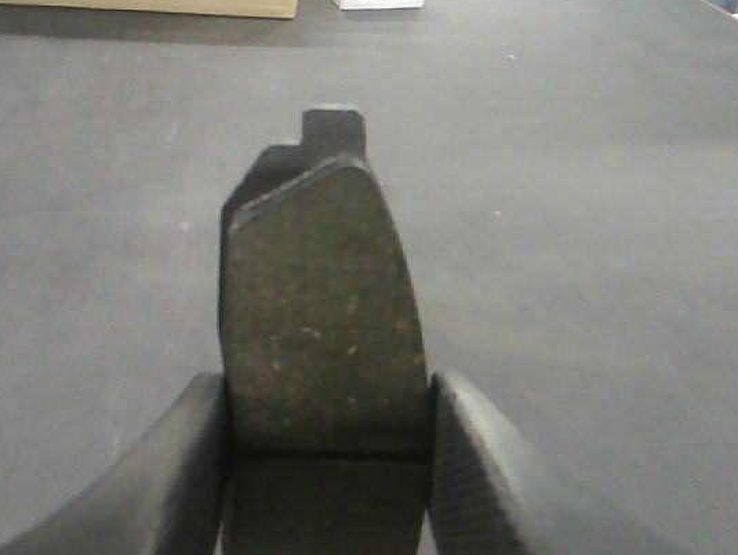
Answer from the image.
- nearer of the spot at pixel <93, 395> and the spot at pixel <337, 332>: spot at pixel <337, 332>
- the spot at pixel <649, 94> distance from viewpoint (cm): 85.3
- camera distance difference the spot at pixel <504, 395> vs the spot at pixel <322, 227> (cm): 32.2
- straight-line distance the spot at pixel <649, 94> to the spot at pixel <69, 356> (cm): 73.6
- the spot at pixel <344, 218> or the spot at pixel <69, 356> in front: spot at pixel <344, 218>
